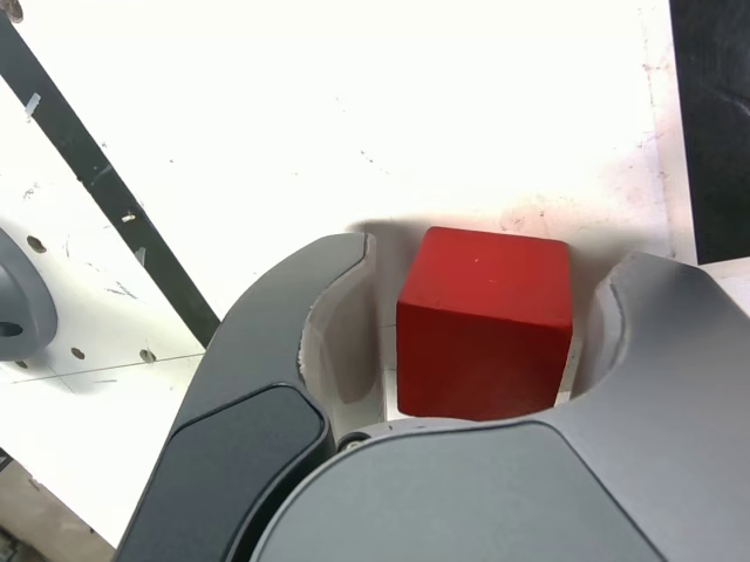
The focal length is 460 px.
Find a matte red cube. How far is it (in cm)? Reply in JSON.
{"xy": [484, 321], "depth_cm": 10.5}
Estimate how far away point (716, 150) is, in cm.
10.6
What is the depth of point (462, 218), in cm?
13.4
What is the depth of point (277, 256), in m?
0.164
